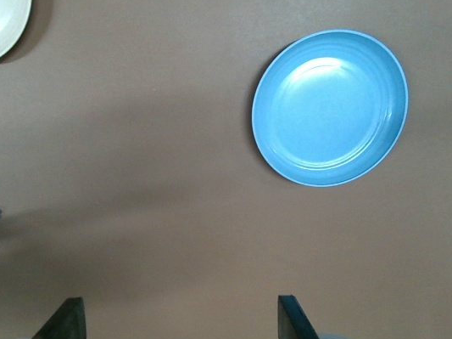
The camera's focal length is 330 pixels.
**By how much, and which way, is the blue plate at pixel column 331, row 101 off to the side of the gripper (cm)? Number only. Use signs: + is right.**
18.1

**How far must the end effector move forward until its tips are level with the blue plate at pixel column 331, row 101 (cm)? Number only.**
28.2

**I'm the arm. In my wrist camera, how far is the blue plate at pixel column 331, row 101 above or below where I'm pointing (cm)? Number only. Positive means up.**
13.3

